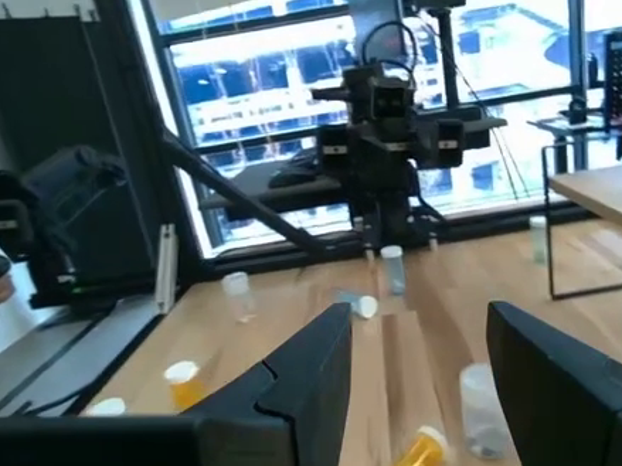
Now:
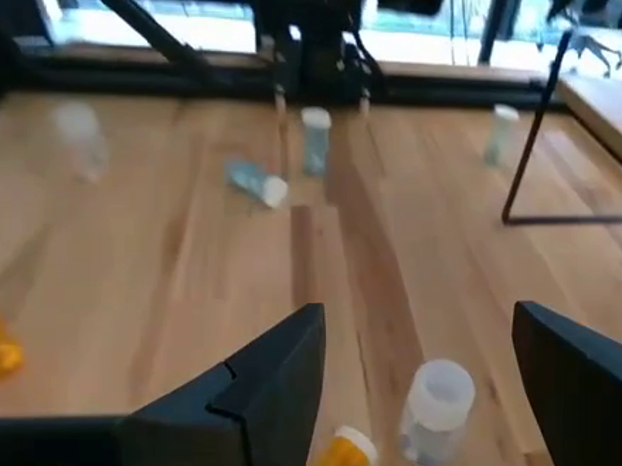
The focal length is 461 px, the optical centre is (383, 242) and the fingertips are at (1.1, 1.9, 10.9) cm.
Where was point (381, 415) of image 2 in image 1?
[455, 431]
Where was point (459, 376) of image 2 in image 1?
[486, 375]
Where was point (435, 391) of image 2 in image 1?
[474, 387]
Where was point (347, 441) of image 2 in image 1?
[426, 435]
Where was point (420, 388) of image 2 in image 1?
[465, 388]
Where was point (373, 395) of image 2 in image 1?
[448, 420]
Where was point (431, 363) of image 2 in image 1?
[471, 368]
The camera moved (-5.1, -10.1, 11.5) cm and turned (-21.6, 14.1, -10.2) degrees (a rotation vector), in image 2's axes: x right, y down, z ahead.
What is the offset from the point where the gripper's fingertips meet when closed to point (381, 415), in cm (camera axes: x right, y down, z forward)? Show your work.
Same point in image 1: (455, 431)
Lens distortion: small
Corrected for the turn = (455, 431) rotated by (21.6, -14.1, 10.2) degrees = (322, 247)
Disparity in y = 247 - 415 = -168 px
Pixels from centre = 247 - 242 = 5 px
Depth = (focal length * move down - pixels from centre * move ahead) / disparity = (461 * (-10.1) - 5 * 11.5) / (-168) = (-4656.1 - 57.5) / (-168) = -4713.6 / (-168) = 28.1 cm
Right of the camera = (x - centre x) * depth / focal length = (381 - 383) * 28.1 / 461 = -0.1 cm
Down from the camera = (y - centre y) * depth / focal length = (415 - 242) * 28.1 / 461 = 10.5 cm
Offset = (right, down, depth) - fingertips = (-0.1, 10.5, 28.1) - (1.1, 1.9, 10.9) = (-1.2, 8.6, 17.2) cm
Between the fingers? no
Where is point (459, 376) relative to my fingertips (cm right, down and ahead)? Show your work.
Same point in image 1: (486, 375)
Lens distortion: small
Corrected for the turn = (486, 375) rotated by (21.6, -14.1, 10.2) degrees = (360, 202)
Disparity in y = 202 - 376 = -174 px
Pixels from centre = 202 - 242 = -40 px
Depth = (focal length * move down - pixels from centre * move ahead) / disparity = (461 * (-10.1) - (-40) * 11.5) / (-174) = (-4656.1 - (-460)) / (-174) = -4196.1 / (-174) = 24.1 cm
Right of the camera = (x - centre x) * depth / focal length = (459 - 383) * 24.1 / 461 = 4.0 cm
Down from the camera = (y - centre y) * depth / focal length = (376 - 242) * 24.1 / 461 = 7.0 cm
Offset = (right, down, depth) - fingertips = (4.0, 7.0, 24.1) - (1.1, 1.9, 10.9) = (2.9, 5.1, 13.2) cm
Between the fingers? no
